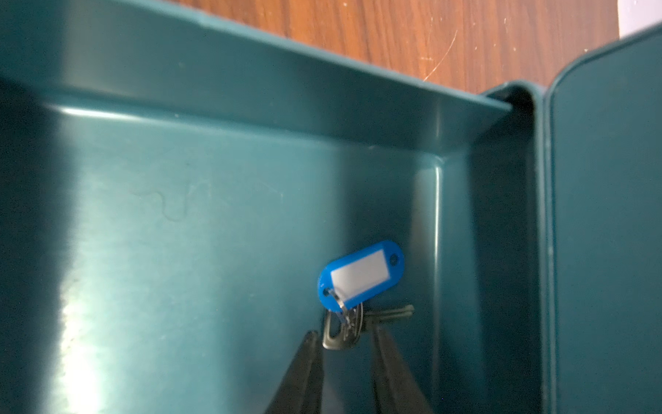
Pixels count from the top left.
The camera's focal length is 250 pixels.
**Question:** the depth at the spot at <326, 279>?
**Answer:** 12 centimeters

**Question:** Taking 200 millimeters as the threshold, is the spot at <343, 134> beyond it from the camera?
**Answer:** No

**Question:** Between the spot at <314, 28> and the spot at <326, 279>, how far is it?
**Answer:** 13 centimeters

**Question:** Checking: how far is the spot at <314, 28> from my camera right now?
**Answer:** 13 centimeters

